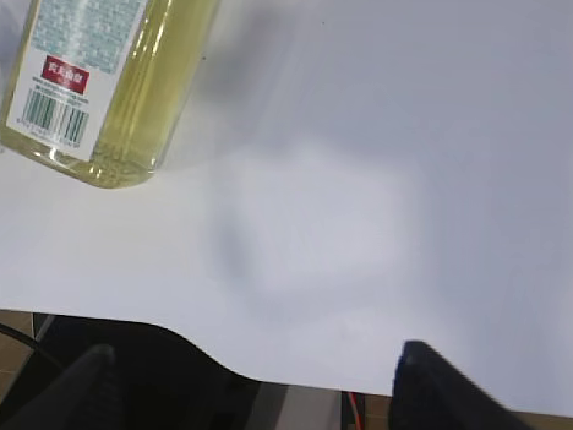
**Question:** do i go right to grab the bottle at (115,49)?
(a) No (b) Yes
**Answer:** (a) No

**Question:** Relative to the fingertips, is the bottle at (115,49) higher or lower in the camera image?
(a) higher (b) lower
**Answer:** (a) higher

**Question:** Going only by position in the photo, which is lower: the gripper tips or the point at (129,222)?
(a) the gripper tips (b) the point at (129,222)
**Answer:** (a) the gripper tips

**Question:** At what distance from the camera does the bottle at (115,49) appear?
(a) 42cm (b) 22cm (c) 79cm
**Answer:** (b) 22cm

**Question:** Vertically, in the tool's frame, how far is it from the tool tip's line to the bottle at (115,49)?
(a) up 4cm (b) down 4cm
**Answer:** (a) up 4cm

